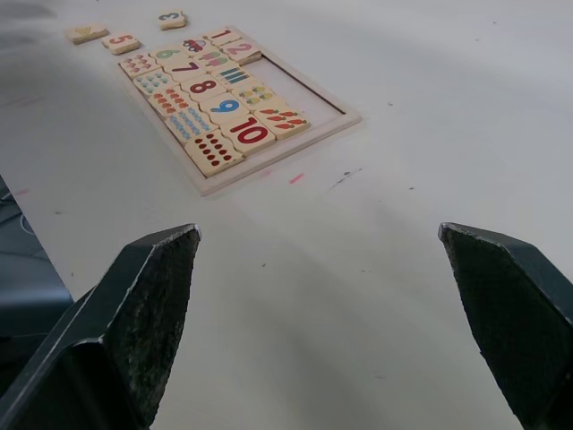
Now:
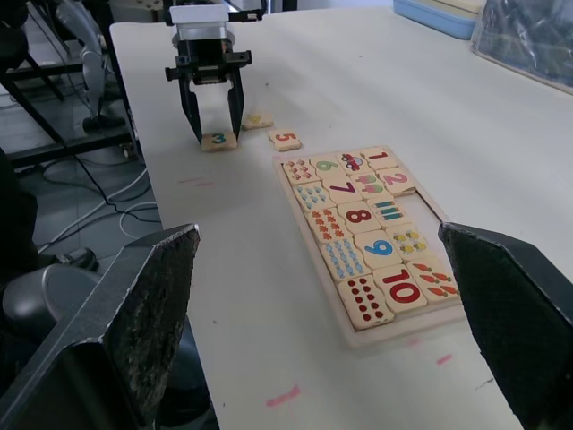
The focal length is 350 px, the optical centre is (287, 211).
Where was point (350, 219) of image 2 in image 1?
[194, 91]
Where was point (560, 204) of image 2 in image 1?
[398, 37]
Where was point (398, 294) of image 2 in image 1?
[246, 137]
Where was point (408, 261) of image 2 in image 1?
[255, 110]
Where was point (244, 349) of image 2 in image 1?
[90, 226]
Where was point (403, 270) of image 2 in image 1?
[250, 118]
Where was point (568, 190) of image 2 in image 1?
[404, 25]
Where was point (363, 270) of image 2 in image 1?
[209, 128]
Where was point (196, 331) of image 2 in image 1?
[34, 226]
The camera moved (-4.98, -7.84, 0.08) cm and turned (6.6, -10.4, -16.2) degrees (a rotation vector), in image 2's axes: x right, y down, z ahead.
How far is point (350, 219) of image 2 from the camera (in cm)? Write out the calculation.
Same point in image 1: (194, 91)
Lens distortion: small
With the camera's turn undone = (194, 91) rotated by (-6.6, 10.4, 16.2) degrees = (290, 125)
Parallax in y = 125 - 219 = -94 px
Pixels from centre = 125 - 211 = -86 px
Depth = (focal length · move down - pixels from centre · move ahead) / parallax = (350 · (-7.84) - (-86) · 0.08) / (-94) = (-2744 - (-6.88)) / (-94) = -2737.12 / (-94) = 29.1 cm
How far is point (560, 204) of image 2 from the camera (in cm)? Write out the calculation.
Same point in image 1: (398, 37)
Lens distortion: small
With the camera's turn undone = (398, 37) rotated by (-6.6, 10.4, 16.2) degrees = (507, 119)
Parallax in y = 119 - 204 = -85 px
Pixels from centre = 119 - 211 = -92 px
Depth = (focal length · move down - pixels from centre · move ahead) / parallax = (350 · (-7.84) - (-92) · 0.08) / (-85) = (-2744 - (-7.36)) / (-85) = -2736.64 / (-85) = 32.2 cm
